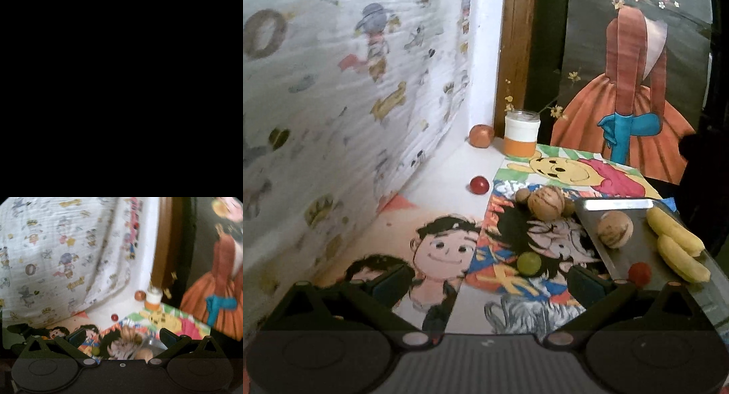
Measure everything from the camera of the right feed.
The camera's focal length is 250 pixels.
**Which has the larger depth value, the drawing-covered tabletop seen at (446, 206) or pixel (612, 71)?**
Pixel (612, 71).

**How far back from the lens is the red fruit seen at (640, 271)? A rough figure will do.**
Approx. 239 millimeters.

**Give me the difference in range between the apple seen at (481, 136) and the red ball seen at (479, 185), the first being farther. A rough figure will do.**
Approx. 199 millimeters.

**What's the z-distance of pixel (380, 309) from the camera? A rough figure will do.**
Approx. 72 millimeters.

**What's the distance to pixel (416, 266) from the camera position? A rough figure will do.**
Approx. 257 millimeters.

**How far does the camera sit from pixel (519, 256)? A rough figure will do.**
Approx. 287 millimeters.

